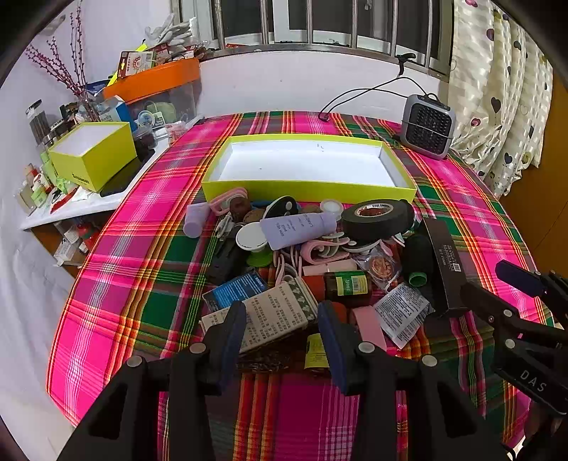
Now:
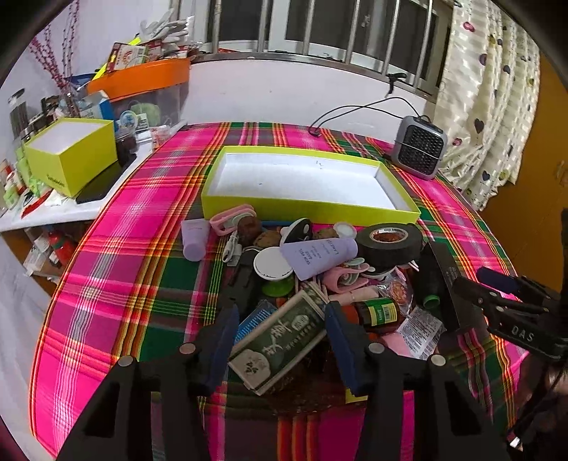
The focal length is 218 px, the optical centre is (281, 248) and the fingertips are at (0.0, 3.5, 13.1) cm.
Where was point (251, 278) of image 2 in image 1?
[234, 249]
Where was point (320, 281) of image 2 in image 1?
[298, 252]
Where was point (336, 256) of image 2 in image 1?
[310, 229]
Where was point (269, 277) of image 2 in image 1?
[247, 247]
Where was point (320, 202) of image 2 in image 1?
[312, 182]
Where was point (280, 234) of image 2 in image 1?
[264, 211]
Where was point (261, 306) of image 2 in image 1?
[239, 273]
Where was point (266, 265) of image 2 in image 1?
[245, 238]
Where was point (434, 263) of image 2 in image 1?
[427, 241]
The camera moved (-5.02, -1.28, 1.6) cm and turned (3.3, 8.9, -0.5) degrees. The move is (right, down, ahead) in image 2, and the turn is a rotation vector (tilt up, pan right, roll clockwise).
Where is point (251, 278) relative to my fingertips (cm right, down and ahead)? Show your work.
Match in image 1: (234, 249)
Lens distortion: small
Corrected for the turn = (234, 249) rotated by (-3.3, -8.9, 0.5) degrees = (197, 261)
Shift in x = 197 - 251 = -54 px
Pixels from centre = 197 - 281 = -84 px
Depth = (focal length · move right - pixels from centre · move ahead) / shift = (218 · (-5.02) - (-84) · 1.6) / (-54) = (-1094.36 - (-134.4)) / (-54) = -959.96 / (-54) = 17.8 cm
Right of the camera = (x - centre x) · depth / focal length = (251 - 281) · 17.8 / 218 = -2.4 cm
Down from the camera = (y - centre y) · depth / focal length = (278 - 248) · 17.8 / 218 = 2.4 cm
From the fingertips = (right, down, depth) - fingertips = (-2.4, 2.4, 17.8) - (0.0, 3.5, 13.1) = (-2.4, -1.1, 4.7) cm
Would the fingertips close on that exact spot? no
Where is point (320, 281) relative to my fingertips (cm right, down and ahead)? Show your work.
Match in image 1: (298, 252)
Lens distortion: small
Corrected for the turn = (298, 252) rotated by (-3.3, -8.9, 0.5) degrees = (264, 265)
Shift in x = 264 - 320 = -56 px
Pixels from centre = 264 - 281 = -17 px
Depth = (focal length · move right - pixels from centre · move ahead) / shift = (218 · (-5.02) - (-17) · 1.6) / (-56) = (-1094.36 - (-27.2)) / (-56) = -1067.16 / (-56) = 19.1 cm
Right of the camera = (x - centre x) · depth / focal length = (320 - 281) · 19.1 / 218 = 3.4 cm
Down from the camera = (y - centre y) · depth / focal length = (281 - 248) · 19.1 / 218 = 2.9 cm
From the fingertips = (right, down, depth) - fingertips = (3.4, 2.9, 19.1) - (0.0, 3.5, 13.1) = (3.4, -0.6, 6.0) cm
Would the fingertips close on that exact spot? no
